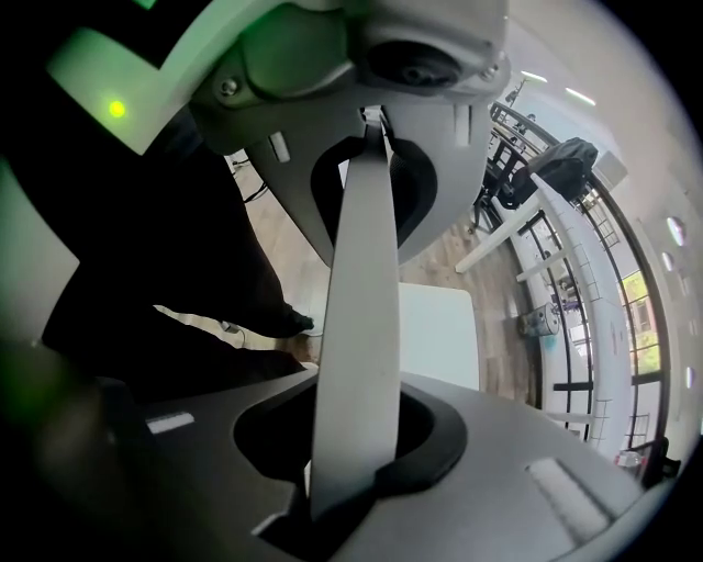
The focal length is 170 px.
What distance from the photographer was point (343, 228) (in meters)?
0.067

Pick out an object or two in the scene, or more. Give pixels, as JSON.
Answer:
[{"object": "seat", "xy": [439, 336]}]

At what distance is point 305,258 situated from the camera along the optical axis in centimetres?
97.1

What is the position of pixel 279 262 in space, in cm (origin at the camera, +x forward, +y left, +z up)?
(94.7, 43.5, 13.0)

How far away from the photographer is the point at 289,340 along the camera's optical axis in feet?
2.611

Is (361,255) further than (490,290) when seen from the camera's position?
No

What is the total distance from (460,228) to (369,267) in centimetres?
152.3

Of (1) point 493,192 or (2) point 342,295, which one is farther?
(1) point 493,192

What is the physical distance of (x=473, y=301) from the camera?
37.81 inches

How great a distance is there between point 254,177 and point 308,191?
1.737 meters

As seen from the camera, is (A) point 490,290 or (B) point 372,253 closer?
(B) point 372,253

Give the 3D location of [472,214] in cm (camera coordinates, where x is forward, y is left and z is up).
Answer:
(130.6, -115.0, 66.7)

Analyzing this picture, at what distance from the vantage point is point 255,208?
42.91 inches

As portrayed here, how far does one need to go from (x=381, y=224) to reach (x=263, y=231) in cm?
118.1

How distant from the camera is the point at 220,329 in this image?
2.557 feet

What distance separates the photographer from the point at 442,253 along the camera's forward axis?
107.9cm

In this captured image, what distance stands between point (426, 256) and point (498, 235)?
17.98 inches

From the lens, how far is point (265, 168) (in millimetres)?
51
